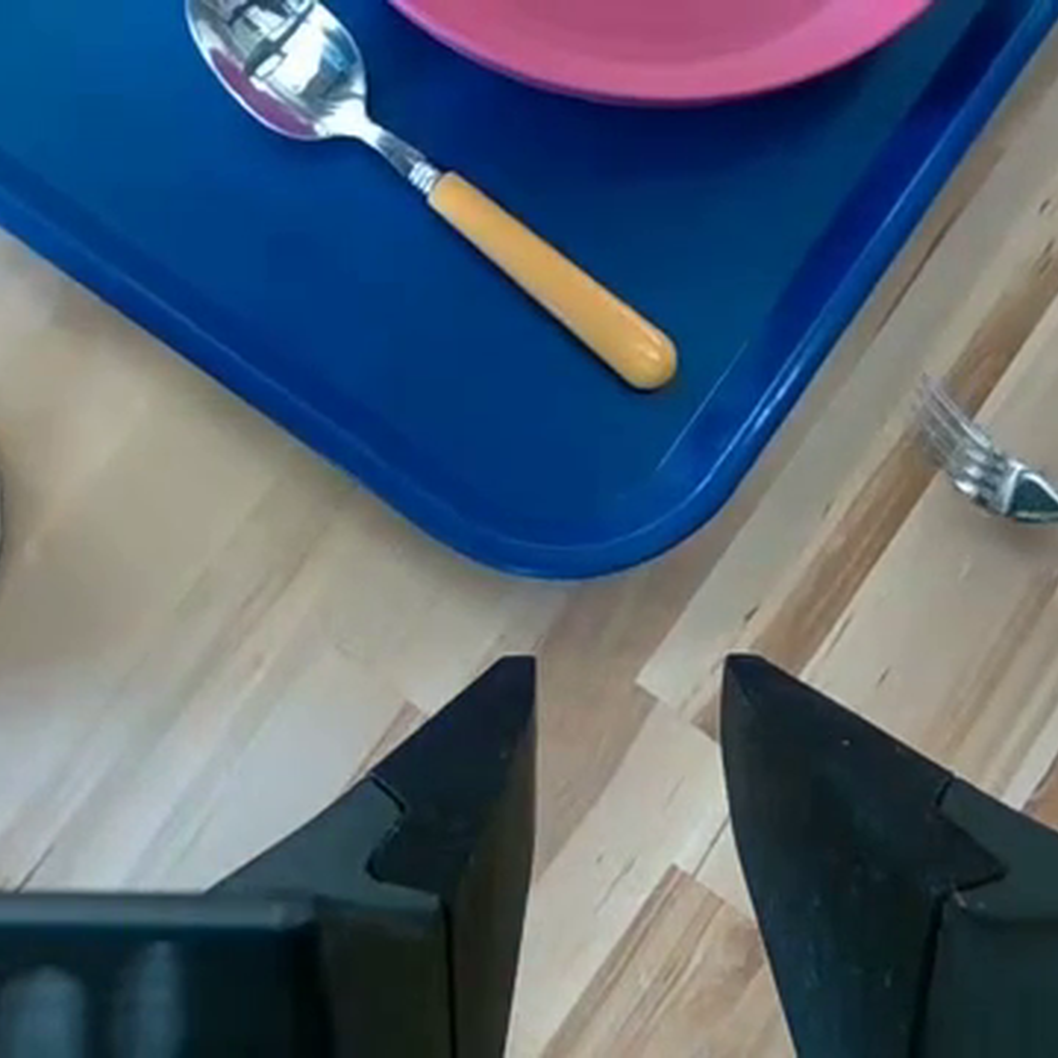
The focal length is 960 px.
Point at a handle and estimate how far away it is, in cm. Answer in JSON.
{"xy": [615, 333], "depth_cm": 31.0}
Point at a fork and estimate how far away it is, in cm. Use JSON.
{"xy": [1000, 483], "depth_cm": 32.8}
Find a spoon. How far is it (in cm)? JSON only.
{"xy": [283, 54], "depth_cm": 29.9}
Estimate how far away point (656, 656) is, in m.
0.315
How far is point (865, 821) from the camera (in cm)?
6.9
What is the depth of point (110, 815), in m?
0.298
